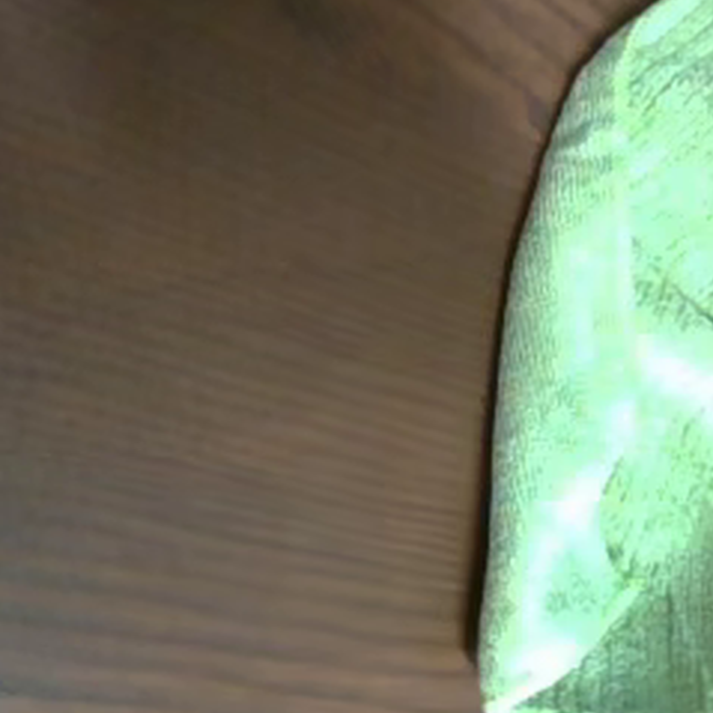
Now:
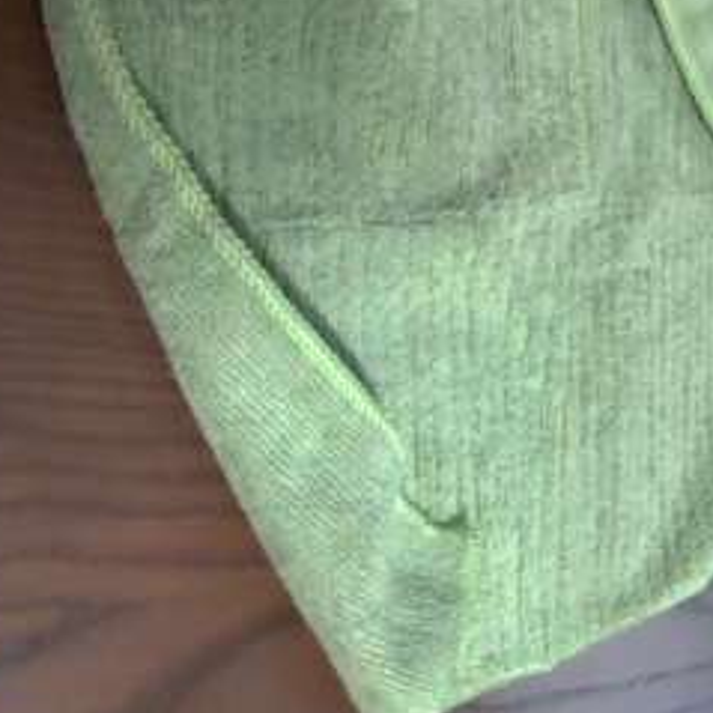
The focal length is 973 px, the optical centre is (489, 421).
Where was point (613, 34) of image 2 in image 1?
out of view
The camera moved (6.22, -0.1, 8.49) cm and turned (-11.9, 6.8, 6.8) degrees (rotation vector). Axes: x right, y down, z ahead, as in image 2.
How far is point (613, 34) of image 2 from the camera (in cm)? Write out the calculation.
Match in image 1: out of view, so can't triangulate
Estimated depth ≈ 31.0 cm
